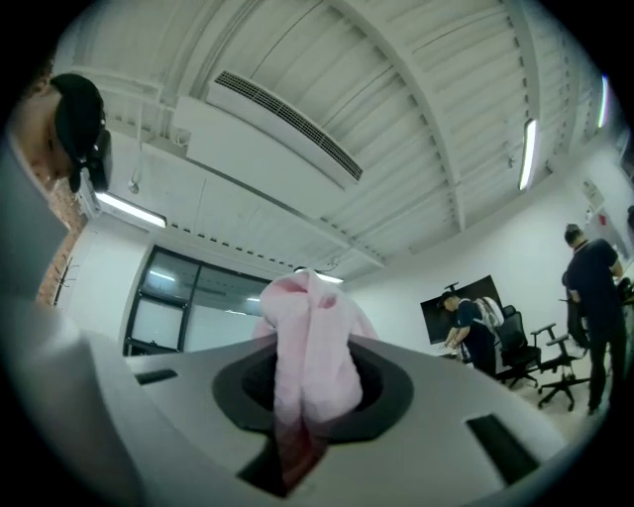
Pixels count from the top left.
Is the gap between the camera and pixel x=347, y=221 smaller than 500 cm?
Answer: yes
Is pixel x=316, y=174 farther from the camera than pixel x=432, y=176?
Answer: no
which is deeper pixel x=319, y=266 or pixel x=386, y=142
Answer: pixel x=319, y=266
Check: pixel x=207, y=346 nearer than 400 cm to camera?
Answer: yes
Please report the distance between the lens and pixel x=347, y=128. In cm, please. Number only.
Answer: 114
